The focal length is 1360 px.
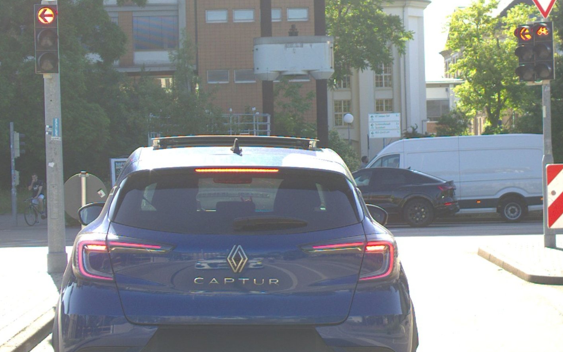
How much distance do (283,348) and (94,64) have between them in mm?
60406

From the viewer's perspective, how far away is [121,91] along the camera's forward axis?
64322 millimetres

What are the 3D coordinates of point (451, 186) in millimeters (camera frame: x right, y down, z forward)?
(4474, 259, 35777)

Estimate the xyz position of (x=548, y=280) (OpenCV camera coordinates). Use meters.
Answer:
(3.08, 1.20, 15.69)

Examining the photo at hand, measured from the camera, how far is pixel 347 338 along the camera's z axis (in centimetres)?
620

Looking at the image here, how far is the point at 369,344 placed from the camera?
6284 mm

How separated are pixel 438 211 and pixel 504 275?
1885 cm

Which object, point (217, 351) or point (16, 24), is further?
point (16, 24)

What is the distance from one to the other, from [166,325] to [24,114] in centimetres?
4981

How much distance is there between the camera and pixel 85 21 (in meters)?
56.6

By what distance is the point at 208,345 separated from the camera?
631 centimetres

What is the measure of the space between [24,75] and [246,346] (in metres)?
53.9

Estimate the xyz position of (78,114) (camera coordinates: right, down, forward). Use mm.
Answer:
(-8259, -2474, 55221)

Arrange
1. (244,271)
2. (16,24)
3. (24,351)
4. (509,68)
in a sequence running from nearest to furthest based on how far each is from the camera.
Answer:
(244,271) → (24,351) → (16,24) → (509,68)

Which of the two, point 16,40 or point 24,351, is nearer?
point 24,351

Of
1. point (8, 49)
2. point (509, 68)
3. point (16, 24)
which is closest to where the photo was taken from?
point (8, 49)

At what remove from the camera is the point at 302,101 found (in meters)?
68.9

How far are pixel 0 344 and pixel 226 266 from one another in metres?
4.41

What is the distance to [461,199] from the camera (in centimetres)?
3559

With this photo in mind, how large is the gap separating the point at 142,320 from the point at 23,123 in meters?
49.7

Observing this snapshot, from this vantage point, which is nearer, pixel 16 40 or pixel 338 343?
pixel 338 343

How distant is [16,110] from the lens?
180 feet

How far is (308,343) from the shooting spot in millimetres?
6210
